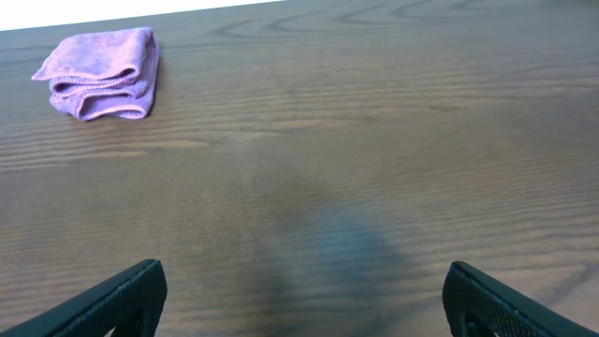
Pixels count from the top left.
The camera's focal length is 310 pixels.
Relative to my fingers, the cloth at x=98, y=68 is on my left.
Looking down the gripper's axis, the fingertips are behind the cloth by 28.2 cm.
